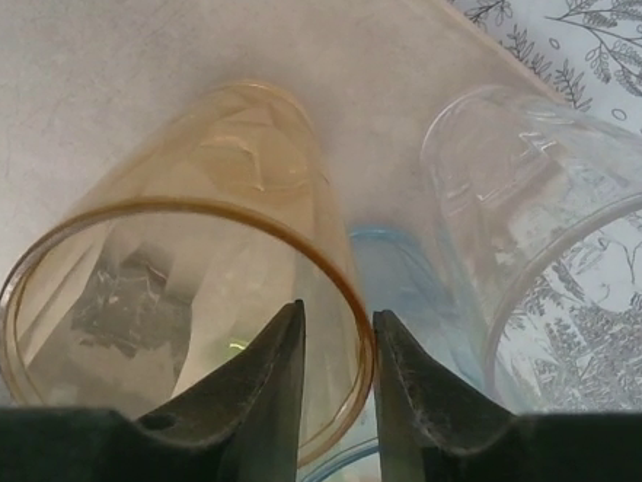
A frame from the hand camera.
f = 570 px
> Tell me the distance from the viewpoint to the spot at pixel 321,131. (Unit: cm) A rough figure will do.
25 cm or so.
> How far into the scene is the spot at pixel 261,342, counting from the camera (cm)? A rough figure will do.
Maybe 11 cm.
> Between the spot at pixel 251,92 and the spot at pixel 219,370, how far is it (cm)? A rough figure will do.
Just about 16 cm.
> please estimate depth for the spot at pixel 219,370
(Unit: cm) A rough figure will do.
It's about 10 cm away.
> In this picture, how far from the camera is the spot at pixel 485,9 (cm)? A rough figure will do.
Somewhere near 23 cm.
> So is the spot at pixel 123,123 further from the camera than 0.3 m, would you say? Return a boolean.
false
